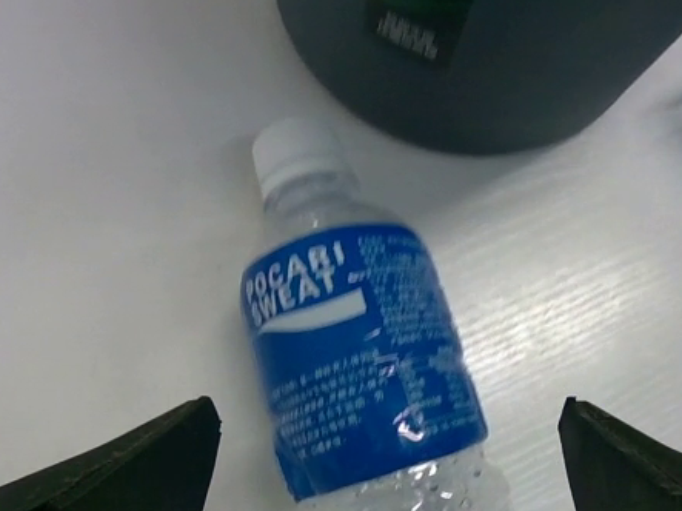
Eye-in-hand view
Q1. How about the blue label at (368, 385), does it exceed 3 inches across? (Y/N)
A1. N

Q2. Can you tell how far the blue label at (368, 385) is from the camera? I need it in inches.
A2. 6.0

